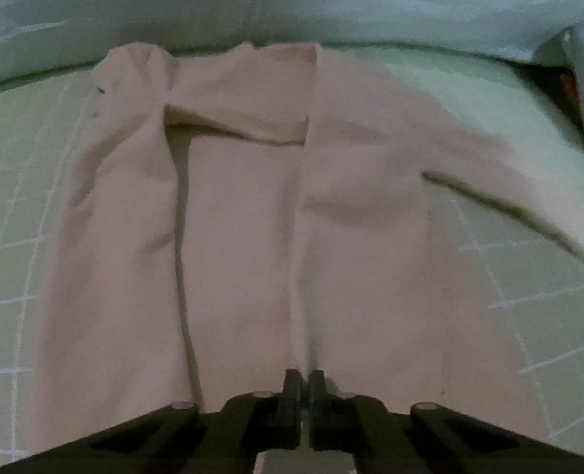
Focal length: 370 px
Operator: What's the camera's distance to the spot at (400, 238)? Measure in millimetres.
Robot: 199 millimetres
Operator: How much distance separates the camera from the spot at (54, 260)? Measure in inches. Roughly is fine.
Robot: 7 inches
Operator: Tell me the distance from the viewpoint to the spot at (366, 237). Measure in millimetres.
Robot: 197 millimetres
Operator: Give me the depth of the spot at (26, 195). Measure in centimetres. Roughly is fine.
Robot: 23 centimetres
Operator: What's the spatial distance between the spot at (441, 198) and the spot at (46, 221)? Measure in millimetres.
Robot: 284 millimetres
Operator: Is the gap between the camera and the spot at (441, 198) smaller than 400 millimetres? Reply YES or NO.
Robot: YES
